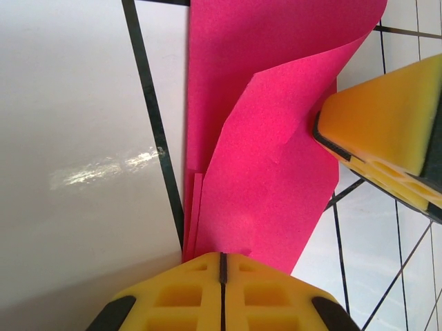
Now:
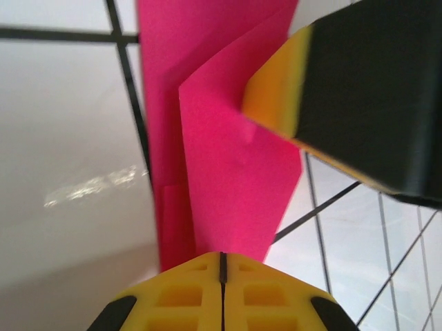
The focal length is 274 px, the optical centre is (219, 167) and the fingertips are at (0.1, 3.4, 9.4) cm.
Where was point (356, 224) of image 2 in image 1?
[371, 214]
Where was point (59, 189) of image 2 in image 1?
[56, 172]
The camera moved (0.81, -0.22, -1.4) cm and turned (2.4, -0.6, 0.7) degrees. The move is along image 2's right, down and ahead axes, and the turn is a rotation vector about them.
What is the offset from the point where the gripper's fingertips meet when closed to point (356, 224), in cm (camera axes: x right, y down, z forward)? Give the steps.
In image 1: (371, 214)
Lens distortion: small
Without the rotation = (371, 214) rotated by (-2.4, 0.6, -0.7) degrees = (377, 224)
Parallax in x = 377 − 356 = 21 px
Pixels from centre = 377 − 219 = 158 px
Depth = (focal length × move right − pixels from centre × move ahead) ÷ parallax = (274 × 0.81 − 158 × (-1.4)) ÷ 21 = (221.94 − (-221.2)) ÷ 21 = 443.14 ÷ 21 = 21.1 cm
Right of the camera = (x − centre x) × depth ÷ focal length = (356 − 219) × 21.1 ÷ 274 = 10.6 cm
Down from the camera = (y − centre y) × depth ÷ focal length = (224 − 167) × 21.1 ÷ 274 = 4.4 cm
From the fingertips = (right, down, depth) − fingertips = (10.6, 4.4, 21.1) − (0.1, 3.4, 9.4) = (10.5, 1.0, 11.7) cm
Between the fingers? no
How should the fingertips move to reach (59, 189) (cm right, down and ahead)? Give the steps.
In image 1: (56, 172)
Lens distortion: small
Without the rotation = (56, 172) rotated by (-2.4, 0.6, -0.7) degrees = (60, 185)
Parallax in y = 185 − 189 = -4 px, too small to triangulate
Depth ≈ 8.1 cm
Right of the camera = (x − centre x) × depth ÷ focal length = (59 − 219) × 8.1 ÷ 274 = -4.7 cm
Down from the camera = (y − centre y) × depth ÷ focal length = (189 − 167) × 8.1 ÷ 274 = 0.7 cm
From the fingertips = (right, down, depth) − fingertips = (-4.7, 0.7, 8.1) − (0.1, 3.4, 9.4) = (-4.8, -2.7, -1.3) cm
Between the fingers? no
